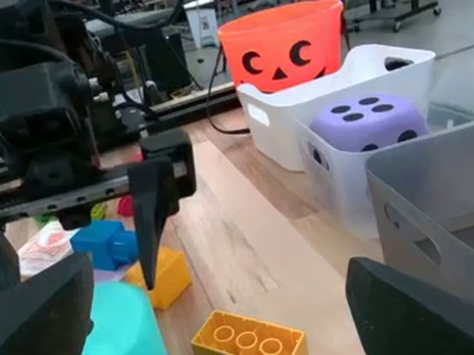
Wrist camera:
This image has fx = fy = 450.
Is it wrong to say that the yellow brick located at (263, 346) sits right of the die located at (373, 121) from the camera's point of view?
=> yes
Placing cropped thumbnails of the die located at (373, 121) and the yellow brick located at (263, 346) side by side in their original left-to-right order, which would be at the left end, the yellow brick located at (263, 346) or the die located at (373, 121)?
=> the yellow brick
